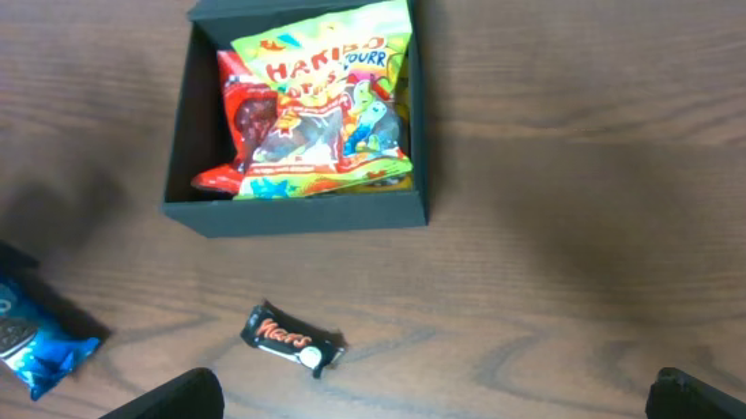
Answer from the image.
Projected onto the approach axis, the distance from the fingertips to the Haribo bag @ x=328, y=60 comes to 30.7 cm.
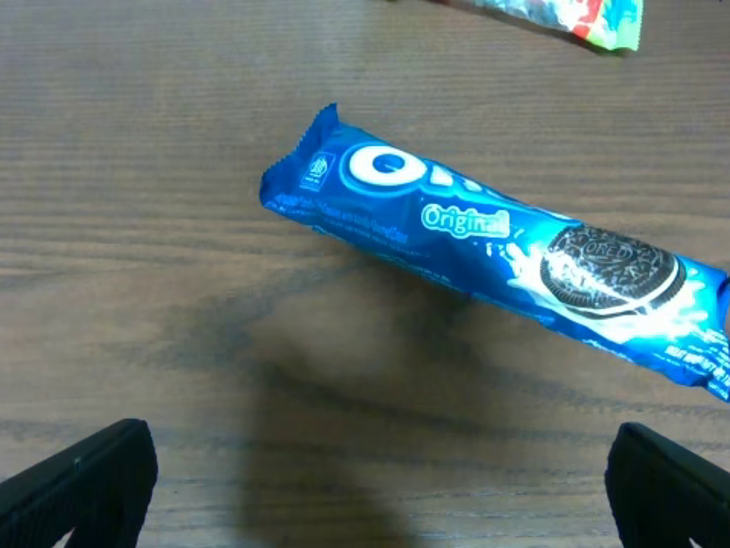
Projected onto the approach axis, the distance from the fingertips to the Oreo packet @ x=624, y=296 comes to 7.6 cm.
